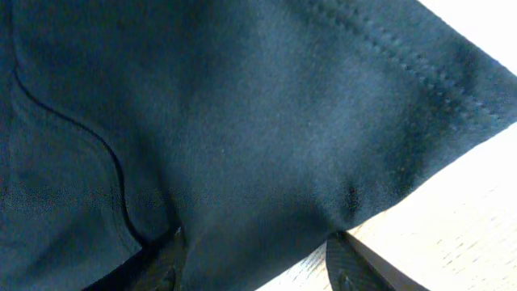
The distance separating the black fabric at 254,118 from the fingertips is two inches.
